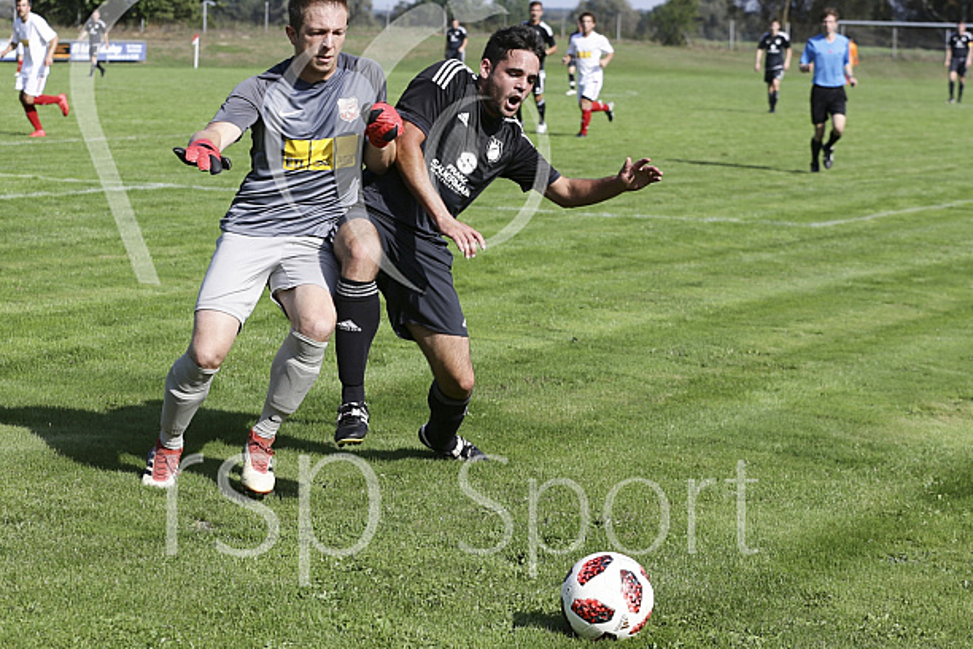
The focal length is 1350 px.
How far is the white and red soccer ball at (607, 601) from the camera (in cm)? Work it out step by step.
Edge pixels: (560, 595), (653, 595)
Real span ~ 31.3 cm
Apparent span = 653 - 560 = 93 px
Distance = focal length * real span / apparent span = 1350 * 31.3 / 93 = 454.4 cm
